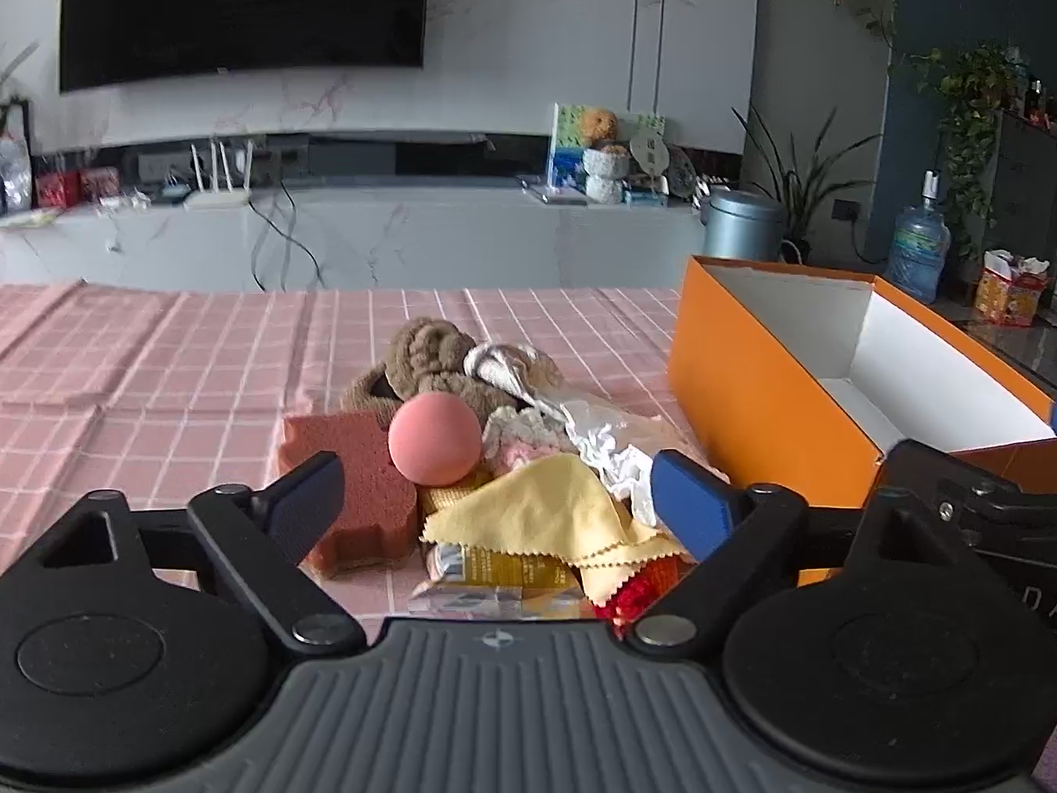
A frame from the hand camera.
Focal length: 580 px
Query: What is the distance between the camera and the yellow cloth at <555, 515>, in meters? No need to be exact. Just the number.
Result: 0.28
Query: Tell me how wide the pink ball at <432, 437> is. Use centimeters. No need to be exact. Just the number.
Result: 5
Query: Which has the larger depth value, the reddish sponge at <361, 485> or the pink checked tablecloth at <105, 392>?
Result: pink checked tablecloth
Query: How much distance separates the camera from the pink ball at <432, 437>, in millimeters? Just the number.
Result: 304
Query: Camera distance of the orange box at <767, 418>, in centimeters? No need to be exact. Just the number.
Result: 31
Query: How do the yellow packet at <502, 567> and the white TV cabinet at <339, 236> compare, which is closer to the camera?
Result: yellow packet
